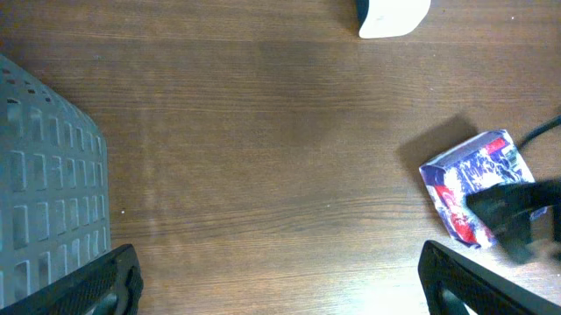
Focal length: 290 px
Side offset from my fingertips to the gray plastic basket at (55, 234) (millimeters)? Reply in plain English.
Answer:
The left/right gap between the gripper fingers and the gray plastic basket at (55, 234) measures 183 mm to the left.
Would a 190 mm advance of the TCP along its approach vector fall short of the gray plastic basket at (55, 234)? (Y/N)
Answer:
N
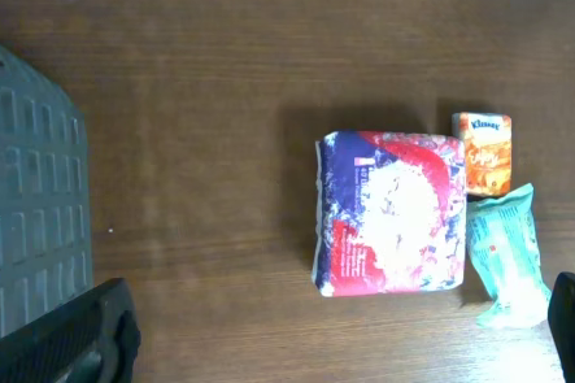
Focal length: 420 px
Side offset from my fingertips to the grey perforated basket at (11, 260) (millimeters)? Reply in plain English.
Answer:
The left/right gap between the gripper fingers and the grey perforated basket at (11, 260) measures 187 mm to the left.
Would a 200 mm advance of the TCP along its approach vector fall short of the grey perforated basket at (11, 260)? (Y/N)
Answer:
N
